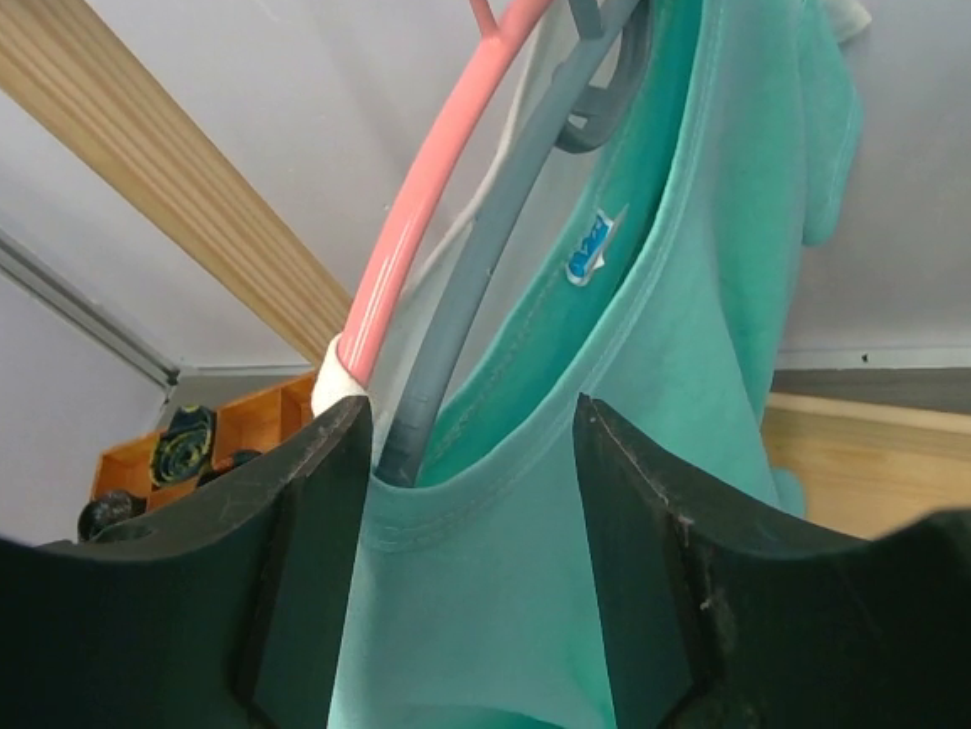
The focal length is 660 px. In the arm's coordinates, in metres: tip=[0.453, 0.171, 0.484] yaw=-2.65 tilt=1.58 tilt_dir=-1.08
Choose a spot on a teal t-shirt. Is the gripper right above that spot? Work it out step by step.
Teal t-shirt: pixel (764, 63)
Spot straight below the gripper: (515, 480)
Gap right in the picture ≈ 0.109 m
Gap up in the picture ≈ 0.175 m
Picture right, in the arm's axes = (cos(yaw), sin(yaw)) = (cos(-2.65), sin(-2.65)) = (-0.882, -0.472)
Picture up, in the arm's axes = (-sin(yaw), cos(yaw)) = (0.472, -0.882)
Move = gap right × picture right + gap up × picture up = 0.109 × (-0.882, -0.472) + 0.175 × (0.472, -0.882) = (-0.014, -0.206) m
Goal = tip + move = (0.453, 0.171) + (-0.014, -0.206) = (0.439, -0.035) m
Distance to move = √((-0.014)² + (-0.206)²) = 0.206 m
Lined up (within 0.02 m)? 0.206 ≥ 0.02, so no
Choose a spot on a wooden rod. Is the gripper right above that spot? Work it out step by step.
Wooden rod: pixel (24, 26)
Spot straight below the gripper: (515, 480)
Gap right in the picture ≈ -0.150 m
Gap up in the picture ≈ 0.157 m
Picture right, in the arm's axes = (cos(yaw), sin(yaw)) = (cos(-2.65), sin(-2.65)) = (-0.882, -0.472)
Picture up, in the arm's axes = (-sin(yaw), cos(yaw)) = (0.472, -0.882)
Move = gap right × picture right + gap up × picture up = -0.150 × (-0.882, -0.472) + 0.157 × (0.472, -0.882) = (0.206, -0.068) m
Goal = tip + move = (0.453, 0.171) + (0.206, -0.068) = (0.659, 0.103) m
Distance to move = √(0.206² + (-0.068)²) = 0.217 m
Lined up (within 0.02 m)? 0.217 ≥ 0.02, so no
